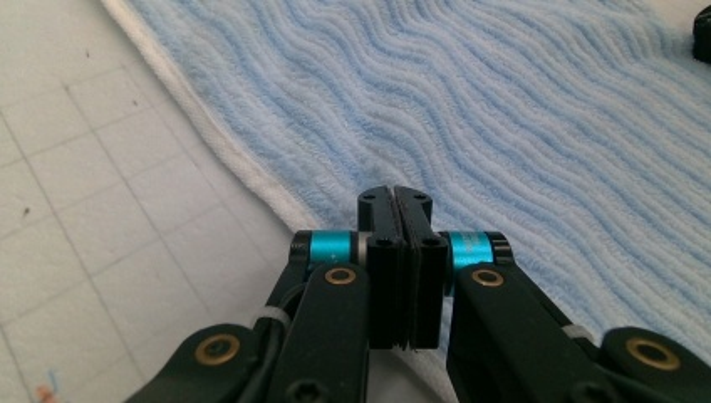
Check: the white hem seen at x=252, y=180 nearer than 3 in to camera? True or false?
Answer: false
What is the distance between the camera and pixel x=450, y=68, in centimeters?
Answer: 16.0 cm
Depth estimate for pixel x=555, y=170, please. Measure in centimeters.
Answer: 14.4 cm
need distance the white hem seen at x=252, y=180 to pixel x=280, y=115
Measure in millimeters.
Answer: 30 mm
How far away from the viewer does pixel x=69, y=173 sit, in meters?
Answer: 0.110 m
